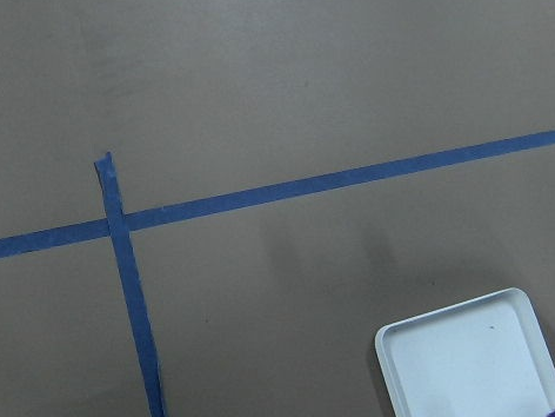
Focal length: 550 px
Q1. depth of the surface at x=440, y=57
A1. 39.3cm

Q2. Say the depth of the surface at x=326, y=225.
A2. 33.1cm

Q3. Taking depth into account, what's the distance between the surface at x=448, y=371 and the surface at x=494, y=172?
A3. 13.9cm

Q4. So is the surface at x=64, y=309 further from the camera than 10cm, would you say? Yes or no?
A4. Yes

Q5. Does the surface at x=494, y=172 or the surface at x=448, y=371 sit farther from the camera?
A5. The surface at x=494, y=172

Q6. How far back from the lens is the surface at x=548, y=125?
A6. 40.6cm

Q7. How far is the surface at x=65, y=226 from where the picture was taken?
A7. 28.4cm

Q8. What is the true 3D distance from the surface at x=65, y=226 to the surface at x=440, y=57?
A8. 27.6cm

